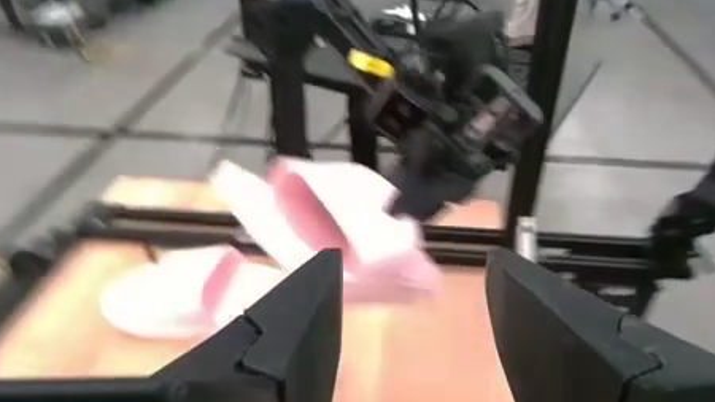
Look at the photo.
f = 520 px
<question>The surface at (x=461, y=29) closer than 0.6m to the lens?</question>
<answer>yes</answer>
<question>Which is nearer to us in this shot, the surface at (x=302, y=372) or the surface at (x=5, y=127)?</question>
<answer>the surface at (x=302, y=372)</answer>
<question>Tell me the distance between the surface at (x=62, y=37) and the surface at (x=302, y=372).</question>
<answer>around 4.61m</answer>
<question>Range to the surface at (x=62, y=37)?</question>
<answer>around 3.90m</answer>
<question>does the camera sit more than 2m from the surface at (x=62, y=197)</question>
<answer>yes</answer>
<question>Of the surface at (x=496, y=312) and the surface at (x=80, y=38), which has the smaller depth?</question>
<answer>the surface at (x=496, y=312)</answer>
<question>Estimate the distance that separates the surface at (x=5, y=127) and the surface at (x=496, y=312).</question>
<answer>around 3.57m</answer>
